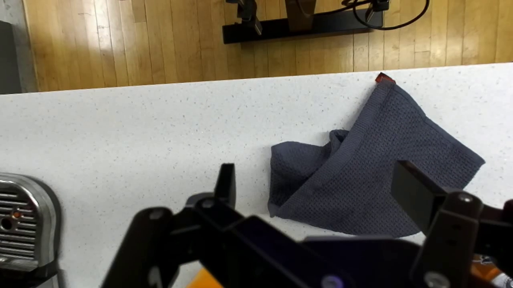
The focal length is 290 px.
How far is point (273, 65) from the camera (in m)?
1.332
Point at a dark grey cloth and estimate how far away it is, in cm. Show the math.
Pixel: (330, 178)
Edge pixels: (309, 223), (423, 113)
Size in pixels = √((423 − 309)² + (223 − 113)²) = 158 px
Real size ≈ 19.7 cm
Distance = focal length × real size / size in pixels = 290 × 19.7 / 158 = 36.2 cm
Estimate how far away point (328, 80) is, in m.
0.391
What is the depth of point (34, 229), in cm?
44.0
